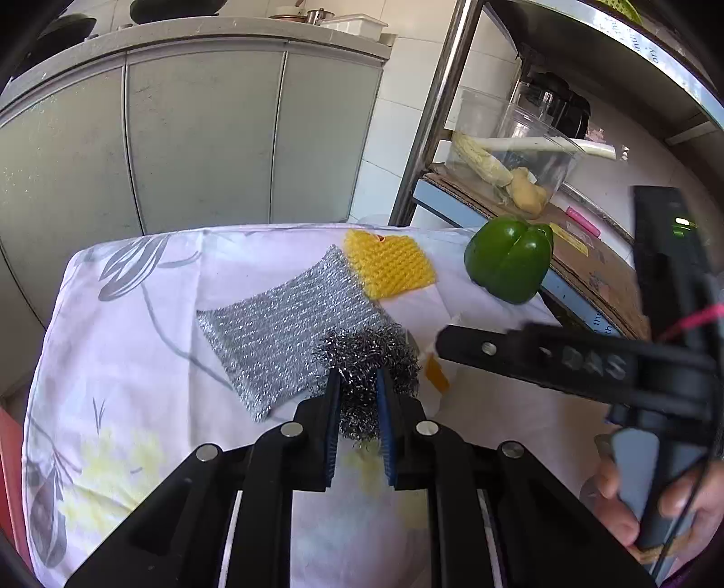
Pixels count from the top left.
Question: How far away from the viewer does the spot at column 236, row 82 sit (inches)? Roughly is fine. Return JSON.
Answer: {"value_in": 17}

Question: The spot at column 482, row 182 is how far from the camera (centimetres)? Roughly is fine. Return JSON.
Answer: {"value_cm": 40}

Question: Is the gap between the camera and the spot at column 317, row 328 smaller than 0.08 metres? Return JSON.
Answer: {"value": false}

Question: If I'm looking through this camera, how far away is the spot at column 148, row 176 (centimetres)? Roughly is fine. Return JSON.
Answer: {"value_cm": 45}

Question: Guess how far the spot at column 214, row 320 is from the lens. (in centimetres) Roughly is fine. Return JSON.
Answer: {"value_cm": 17}

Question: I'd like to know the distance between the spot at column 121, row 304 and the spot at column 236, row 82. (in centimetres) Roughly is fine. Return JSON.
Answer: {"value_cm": 60}

